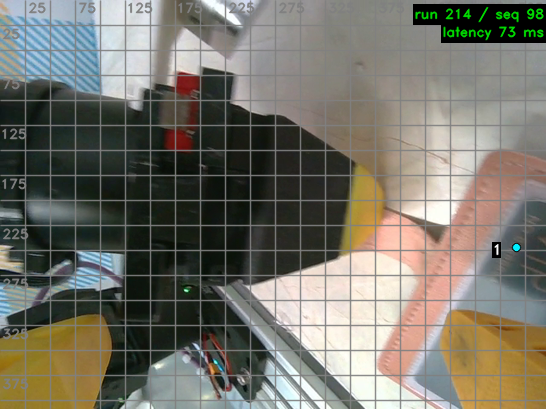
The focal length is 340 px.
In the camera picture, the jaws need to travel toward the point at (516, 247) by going up.
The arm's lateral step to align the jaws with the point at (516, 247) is 3 inches right.
